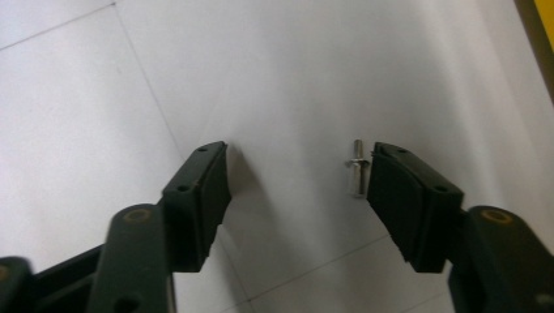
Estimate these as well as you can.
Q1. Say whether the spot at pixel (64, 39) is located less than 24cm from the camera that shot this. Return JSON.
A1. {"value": true}

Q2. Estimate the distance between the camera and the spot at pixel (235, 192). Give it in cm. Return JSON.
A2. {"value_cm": 10.8}

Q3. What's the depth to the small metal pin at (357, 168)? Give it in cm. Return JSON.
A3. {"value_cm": 10.9}

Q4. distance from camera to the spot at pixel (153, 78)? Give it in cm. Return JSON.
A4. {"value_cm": 10.5}

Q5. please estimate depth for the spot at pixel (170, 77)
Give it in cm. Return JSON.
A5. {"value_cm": 10.6}

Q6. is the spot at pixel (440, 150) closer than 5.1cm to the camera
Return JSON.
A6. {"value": false}

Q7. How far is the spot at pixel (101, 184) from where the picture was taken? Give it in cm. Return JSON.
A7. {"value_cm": 10.6}

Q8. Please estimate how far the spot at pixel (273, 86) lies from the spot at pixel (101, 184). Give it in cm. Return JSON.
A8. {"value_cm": 7.5}

